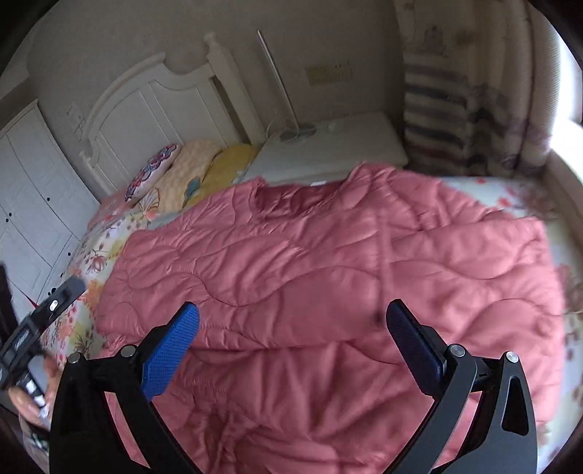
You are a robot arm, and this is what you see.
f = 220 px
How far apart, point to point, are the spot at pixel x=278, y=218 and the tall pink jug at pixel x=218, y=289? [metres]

I can't find the tall pink jug in this picture.

